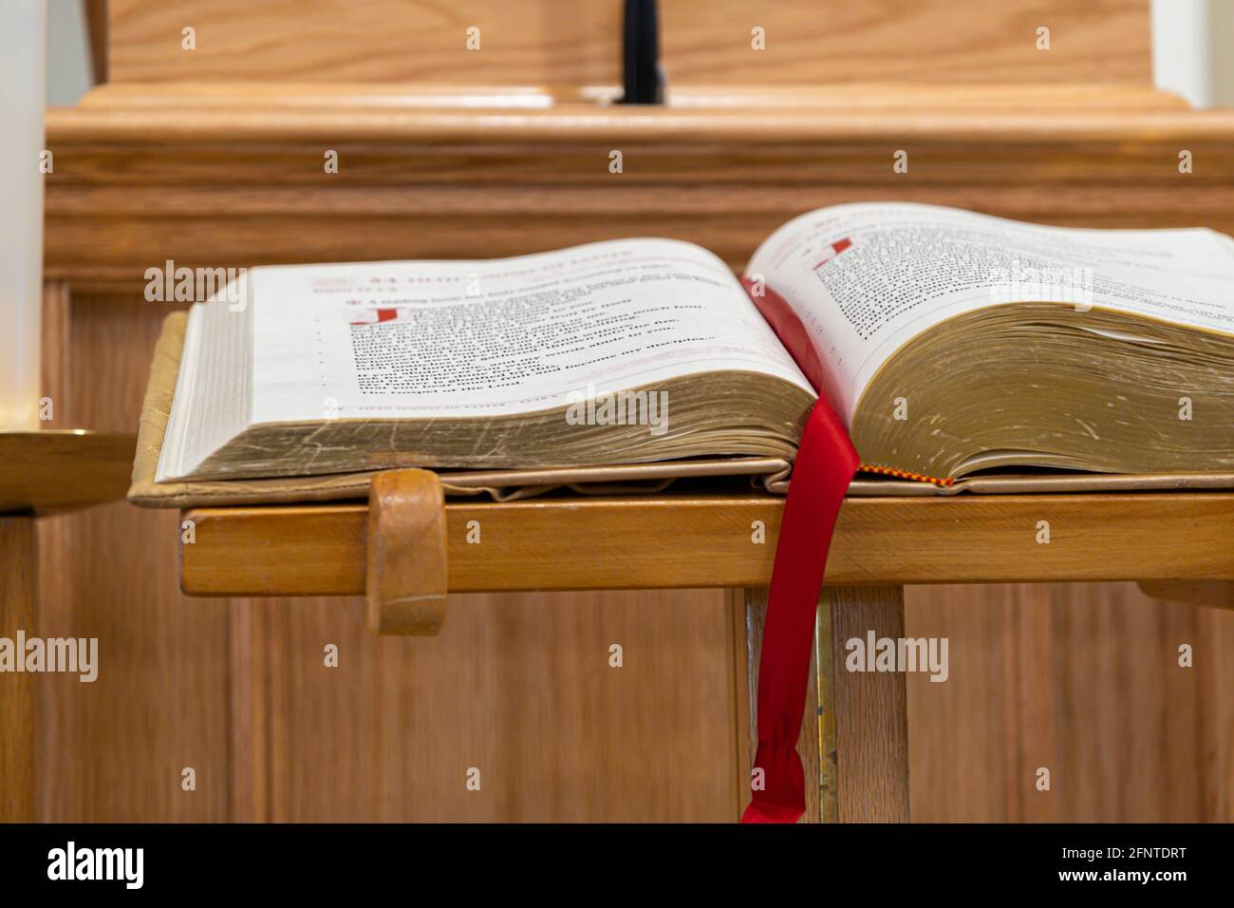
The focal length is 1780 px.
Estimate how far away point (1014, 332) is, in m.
0.703
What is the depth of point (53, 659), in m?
1.073
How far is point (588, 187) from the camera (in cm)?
108.5
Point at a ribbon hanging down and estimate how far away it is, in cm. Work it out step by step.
Location: (797, 576)
Opposite edges: (778, 821), (786, 302)
Apparent size = √((786 - 778)² + (821 - 302)²) = 519 px
True size ≈ 19.7 cm
Depth = focal length · true size / apparent size = 1780 · 19.7 / 519 = 67.6 cm
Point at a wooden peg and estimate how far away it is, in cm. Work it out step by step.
Location: (406, 554)
Opposite edges: (406, 469), (406, 633)
Apparent size = 633 - 469 = 164 px
True size ≈ 5.9 cm
Depth = focal length · true size / apparent size = 1780 · 5.9 / 164 = 64.0 cm
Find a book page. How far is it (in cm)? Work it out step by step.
Location: (496, 333)
Opposite edges: (254, 349), (757, 314)
Apparent size = √((757 - 254)² + (349 - 314)²) = 504 px
True size ≈ 20.6 cm
Depth = focal length · true size / apparent size = 1780 · 20.6 / 504 = 72.8 cm
